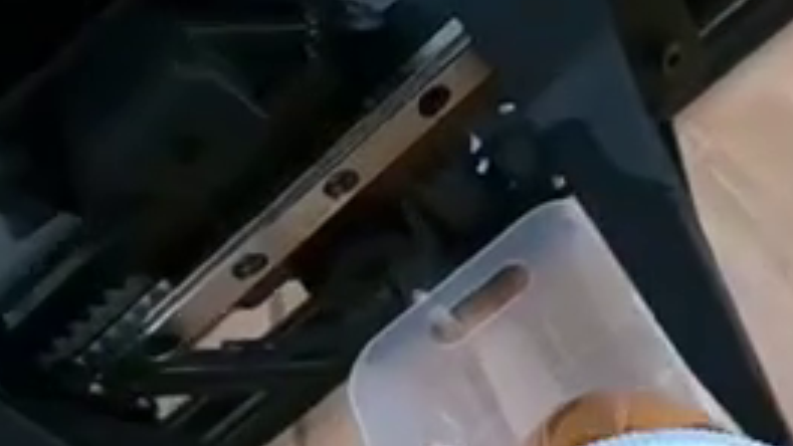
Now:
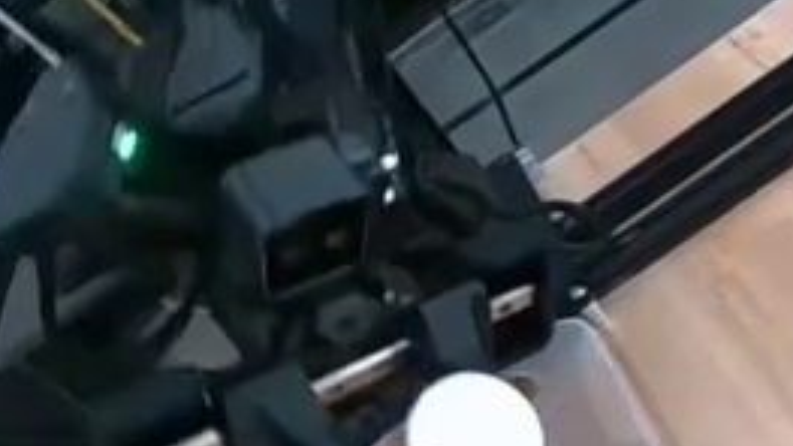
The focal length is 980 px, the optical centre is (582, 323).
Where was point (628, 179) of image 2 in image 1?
hidden
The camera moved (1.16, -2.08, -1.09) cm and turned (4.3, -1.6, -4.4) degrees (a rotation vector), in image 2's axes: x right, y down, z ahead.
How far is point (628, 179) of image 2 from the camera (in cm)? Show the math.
Same point in image 1: hidden, so can't triangulate
Depth by eye ≈ 64.7 cm
